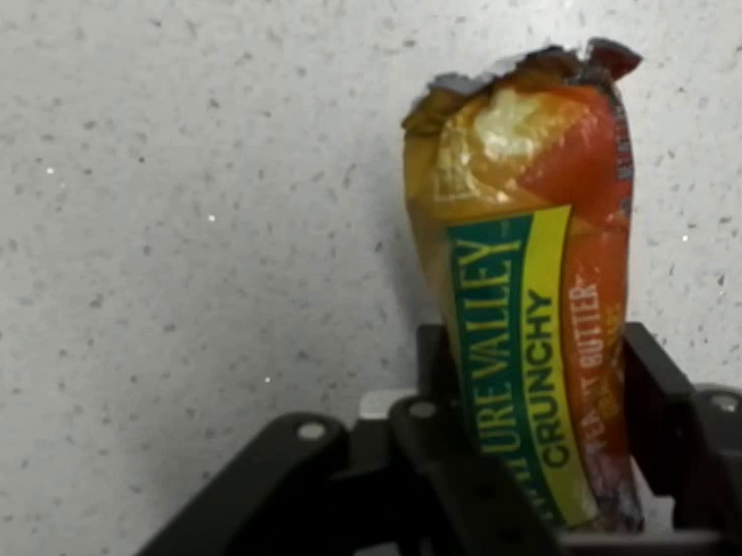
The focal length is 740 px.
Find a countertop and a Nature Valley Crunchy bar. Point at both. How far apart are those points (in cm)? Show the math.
Countertop: pixel (95, 188), depth: about 19.3 cm
Nature Valley Crunchy bar: pixel (532, 311), depth: about 13.5 cm
Gap in the image plane: about 10.7 cm
Depth gap = 19.3 - 13.5 = 5.8 cm
Total distance = sqrt(gap in the image plane^2 + depth gap^2) = sqrt(10.7^2 + 5.8^2) = 12.2 cm
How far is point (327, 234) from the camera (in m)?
0.20
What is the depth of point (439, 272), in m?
0.14
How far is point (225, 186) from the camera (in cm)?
19.4
